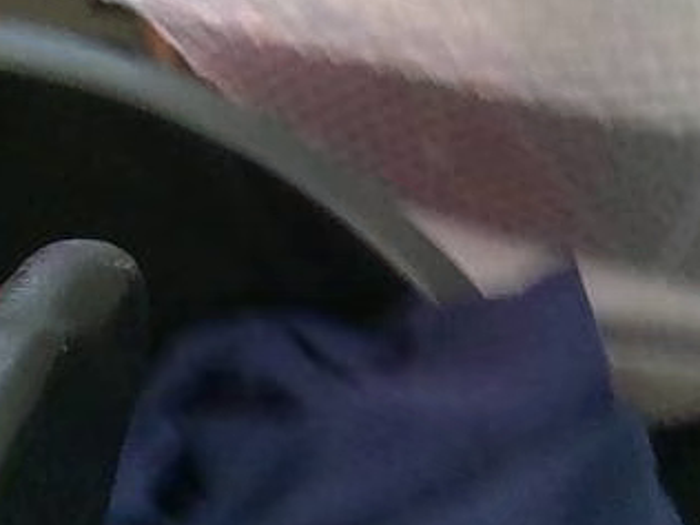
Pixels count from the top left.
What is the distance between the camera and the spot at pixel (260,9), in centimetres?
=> approx. 18 cm
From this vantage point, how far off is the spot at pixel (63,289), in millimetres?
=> approx. 84 mm
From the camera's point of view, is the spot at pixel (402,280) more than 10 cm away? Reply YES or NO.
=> YES
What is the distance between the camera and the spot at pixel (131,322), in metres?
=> approx. 0.09 m
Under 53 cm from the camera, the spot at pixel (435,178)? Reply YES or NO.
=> YES
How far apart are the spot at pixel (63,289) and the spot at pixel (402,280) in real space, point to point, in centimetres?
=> approx. 11 cm
